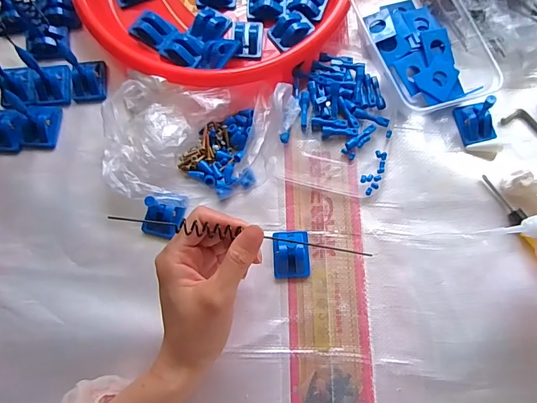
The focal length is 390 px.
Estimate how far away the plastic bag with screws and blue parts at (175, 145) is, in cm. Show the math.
Endpoints: (101, 115), (282, 115)
Real size ≈ 17.7 cm
Size in pixels = 282 - 101 = 181 px
Distance = focal length · real size / size in pixels = 390 · 17.7 / 181 = 38.1 cm
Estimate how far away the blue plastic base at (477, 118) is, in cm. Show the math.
Endpoints: (452, 114), (496, 100)
Real size ≈ 4.6 cm
Size in pixels = √((496 - 452)² + (114 - 100)²) = 46 px
Distance = focal length · real size / size in pixels = 390 · 4.6 / 46 = 39.0 cm
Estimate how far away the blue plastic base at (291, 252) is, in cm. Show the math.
Endpoints: (291, 231), (291, 279)
Real size ≈ 4.5 cm
Size in pixels = 279 - 231 = 48 px
Distance = focal length · real size / size in pixels = 390 · 4.5 / 48 = 36.6 cm
